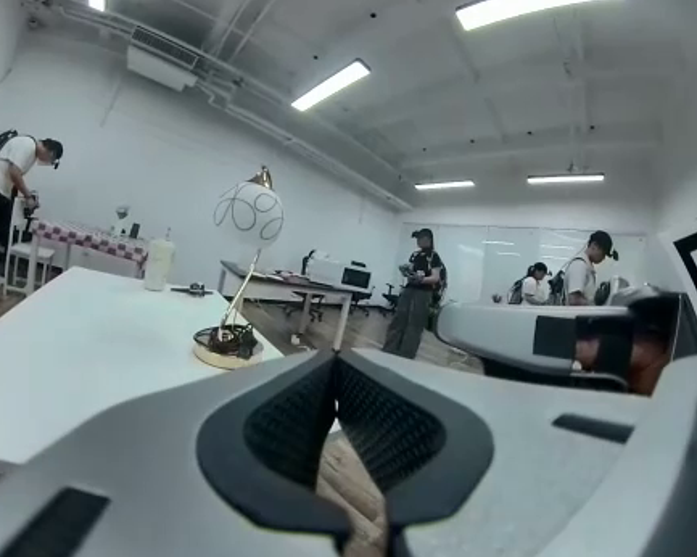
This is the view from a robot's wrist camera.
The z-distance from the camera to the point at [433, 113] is 3.35m.
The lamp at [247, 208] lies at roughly 0.37m from the camera.
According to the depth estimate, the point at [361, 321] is 4.46m from the camera.
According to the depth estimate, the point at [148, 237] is 2.73m from the camera.
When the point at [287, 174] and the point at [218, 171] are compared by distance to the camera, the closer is the point at [218, 171].
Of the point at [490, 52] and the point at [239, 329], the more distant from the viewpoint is the point at [490, 52].
